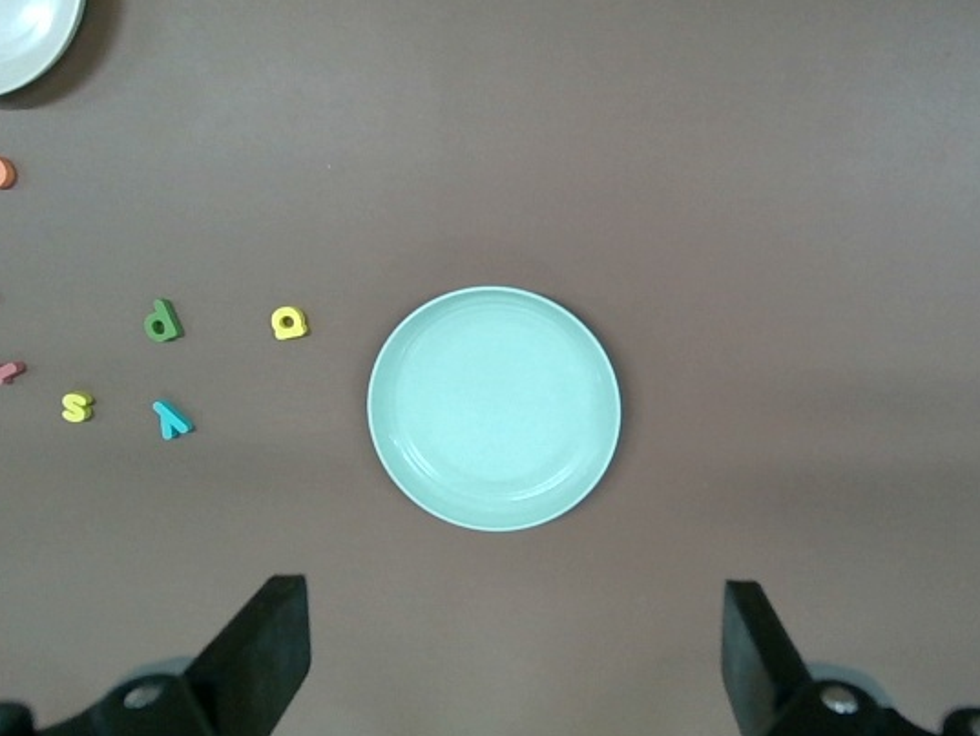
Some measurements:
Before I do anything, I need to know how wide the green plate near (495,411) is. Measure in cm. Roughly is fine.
20 centimeters
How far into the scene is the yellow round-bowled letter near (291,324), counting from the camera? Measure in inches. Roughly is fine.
23 inches
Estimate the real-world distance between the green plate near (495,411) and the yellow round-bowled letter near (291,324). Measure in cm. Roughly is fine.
18 centimeters
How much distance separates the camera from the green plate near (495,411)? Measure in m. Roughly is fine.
0.57 meters
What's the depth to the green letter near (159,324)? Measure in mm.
574 millimeters
